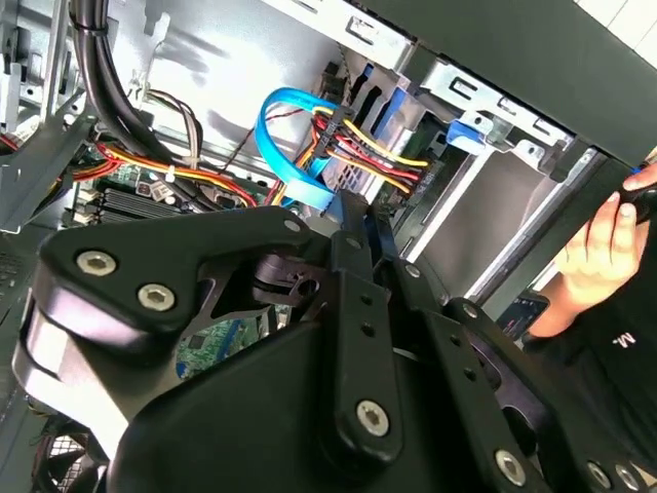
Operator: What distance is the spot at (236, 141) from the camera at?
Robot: About 32.6 cm
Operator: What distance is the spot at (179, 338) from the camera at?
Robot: About 7.1 cm
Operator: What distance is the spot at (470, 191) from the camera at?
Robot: About 28.4 cm
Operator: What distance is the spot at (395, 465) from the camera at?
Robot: About 6.5 cm
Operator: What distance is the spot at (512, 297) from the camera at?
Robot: About 22.9 cm
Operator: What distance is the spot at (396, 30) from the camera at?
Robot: About 14.0 cm
